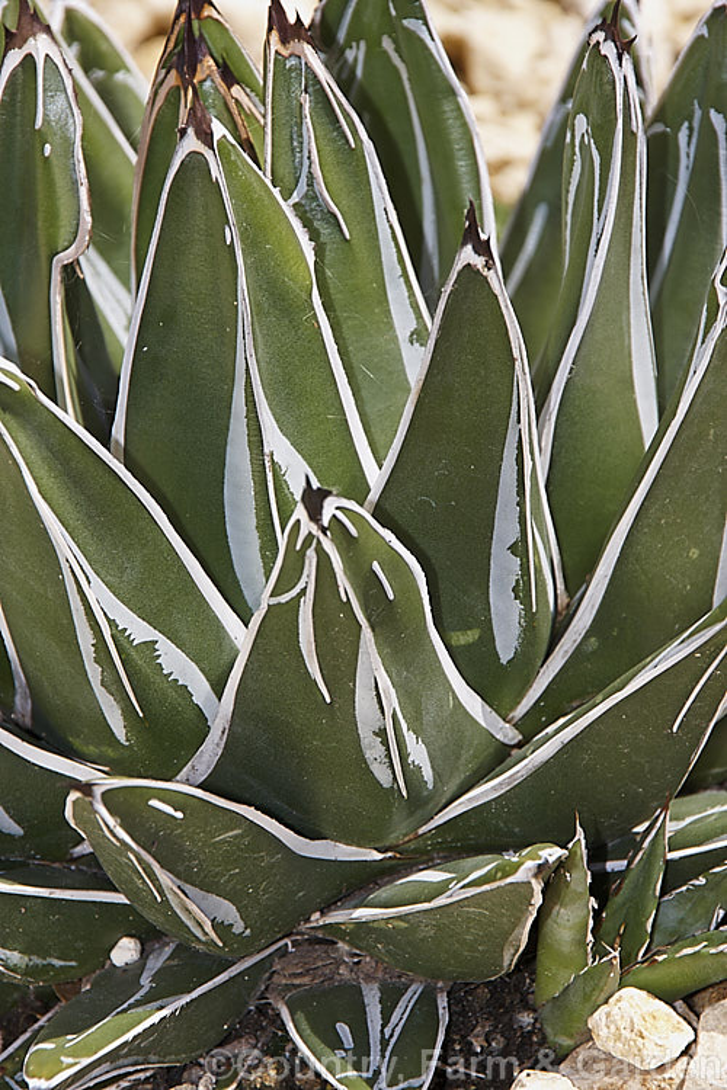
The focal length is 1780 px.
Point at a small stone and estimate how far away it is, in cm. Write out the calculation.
Position in the image: (640, 1029)
Endpoints: (592, 1015), (688, 1044)
Apparent span = √((688 − 592)² + (1044 − 1015)²) = 100 px
Actual span ≈ 2.4 cm
Distance from the camera = focal length × actual span / apparent span = 1780 × 2.4 / 100 = 42.7 cm
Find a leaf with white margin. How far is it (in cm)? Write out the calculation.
Position in the image: (598, 314)
Endpoints: (576, 589), (615, 13)
Apparent span = √((615 − 576)² + (589 − 13)²) = 577 px
Actual span ≈ 15.6 cm
Distance from the camera = focal length × actual span / apparent span = 1780 × 15.6 / 577 = 48.1 cm
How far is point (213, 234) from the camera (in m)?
0.43
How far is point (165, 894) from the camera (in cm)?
41.5
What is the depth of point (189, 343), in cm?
44.2
